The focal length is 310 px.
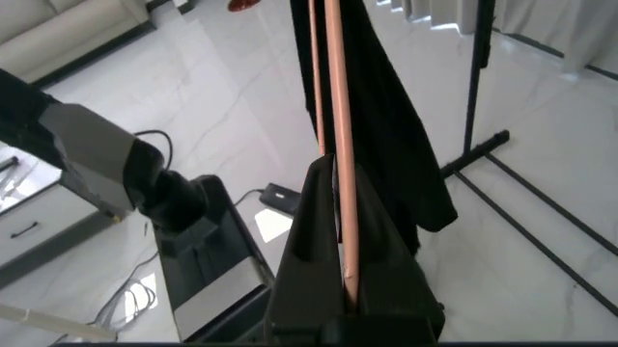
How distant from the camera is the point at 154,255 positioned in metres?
1.458

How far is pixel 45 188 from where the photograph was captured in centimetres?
133.9

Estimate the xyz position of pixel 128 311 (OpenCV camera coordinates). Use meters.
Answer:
(-0.760, 0.587, 1.325)

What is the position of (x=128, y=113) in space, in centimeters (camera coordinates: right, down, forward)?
(-138.8, -47.9, 242.8)

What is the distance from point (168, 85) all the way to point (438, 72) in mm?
1979

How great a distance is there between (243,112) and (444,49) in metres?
1.183

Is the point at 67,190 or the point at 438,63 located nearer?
the point at 67,190

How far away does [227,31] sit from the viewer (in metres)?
2.653

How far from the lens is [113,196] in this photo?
0.419 metres

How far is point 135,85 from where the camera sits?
8.800 ft

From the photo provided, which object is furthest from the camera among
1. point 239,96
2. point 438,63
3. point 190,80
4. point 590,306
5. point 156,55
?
point 156,55

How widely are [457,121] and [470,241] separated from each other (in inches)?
22.27

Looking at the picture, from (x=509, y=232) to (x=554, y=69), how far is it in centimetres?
84.7

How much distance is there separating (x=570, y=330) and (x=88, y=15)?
422.2 cm

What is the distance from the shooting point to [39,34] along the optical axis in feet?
10.161

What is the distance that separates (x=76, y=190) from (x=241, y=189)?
2.382 ft

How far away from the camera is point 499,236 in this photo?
1.046m

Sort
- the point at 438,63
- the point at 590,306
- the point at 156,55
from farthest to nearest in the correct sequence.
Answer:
the point at 156,55 > the point at 438,63 > the point at 590,306

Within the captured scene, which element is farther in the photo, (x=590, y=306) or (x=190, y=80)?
(x=190, y=80)

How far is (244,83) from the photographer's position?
2.083m

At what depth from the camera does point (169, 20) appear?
3.328 meters

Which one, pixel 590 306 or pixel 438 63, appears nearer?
pixel 590 306

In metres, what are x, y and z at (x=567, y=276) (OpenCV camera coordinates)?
(0.772, 0.302, 0.919)
